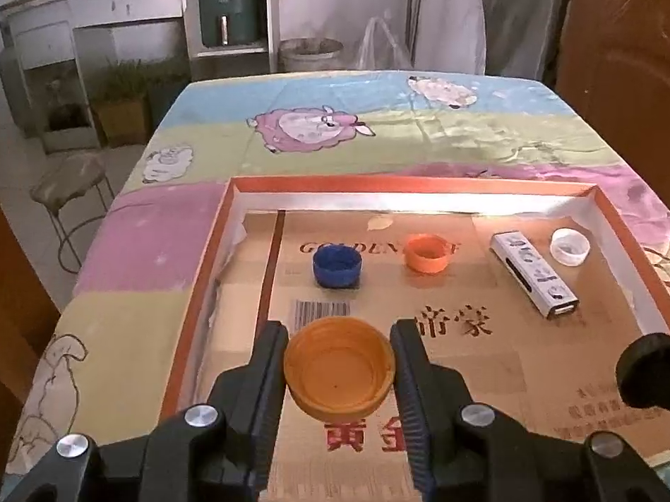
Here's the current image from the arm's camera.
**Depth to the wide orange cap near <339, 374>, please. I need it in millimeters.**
Approximately 111 mm

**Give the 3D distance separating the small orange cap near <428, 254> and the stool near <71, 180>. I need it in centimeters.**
Approximately 112.6 cm

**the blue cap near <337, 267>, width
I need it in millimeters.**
Approximately 31 mm

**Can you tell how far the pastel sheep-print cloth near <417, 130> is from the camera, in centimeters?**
Approximately 44.9 cm

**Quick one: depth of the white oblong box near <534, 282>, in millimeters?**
Approximately 256 mm

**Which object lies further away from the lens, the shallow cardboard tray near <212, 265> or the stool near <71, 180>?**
The stool

